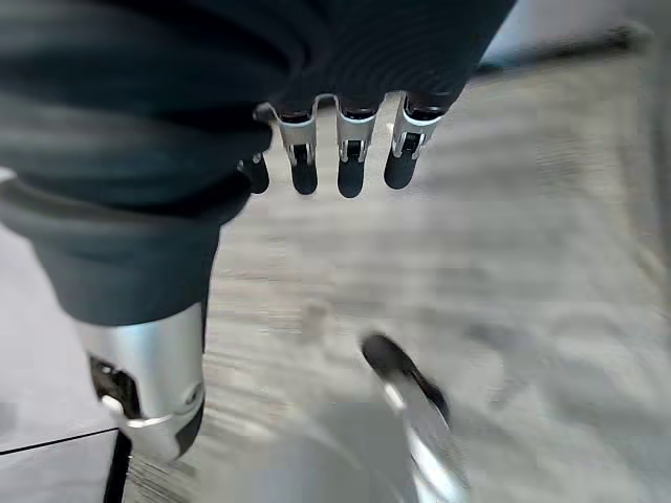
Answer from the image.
**Say the depth of the spot at pixel (658, 247). Measure in millimeters. Number only.**
531

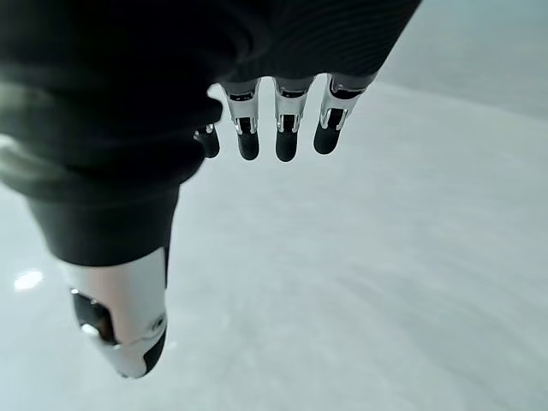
**Say the depth of the spot at pixel (49, 329). Measure in millimeters. Number only.**
237

